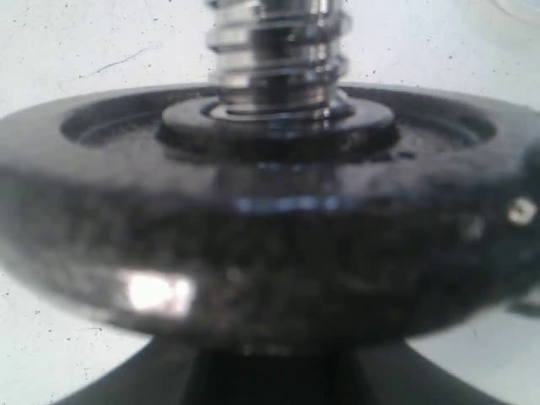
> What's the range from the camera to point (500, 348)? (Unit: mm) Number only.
182
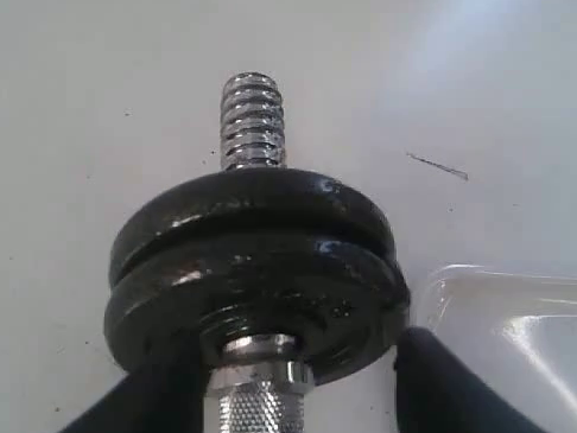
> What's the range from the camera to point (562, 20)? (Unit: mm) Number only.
439
